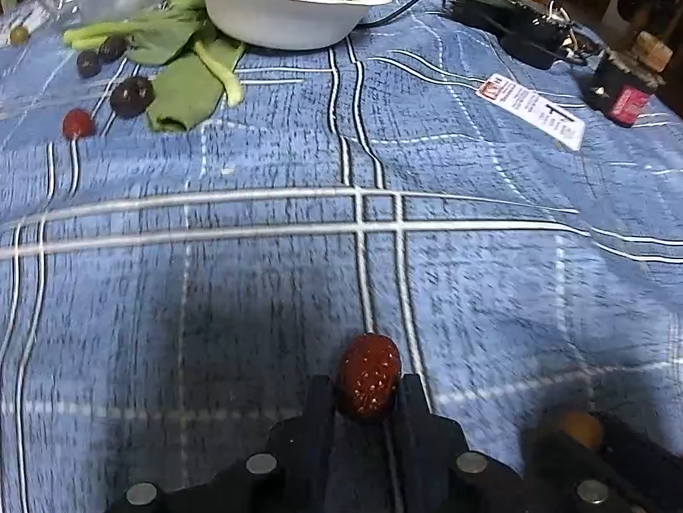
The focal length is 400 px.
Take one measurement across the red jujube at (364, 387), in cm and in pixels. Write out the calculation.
Real size ≈ 2.9 cm
Endpoints: (355, 420), (379, 334)
Apparent size = √((379 − 355)² + (420 − 334)²) = 89 px
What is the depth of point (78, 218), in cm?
14.2
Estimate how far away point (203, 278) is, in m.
0.142
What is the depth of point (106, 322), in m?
0.125
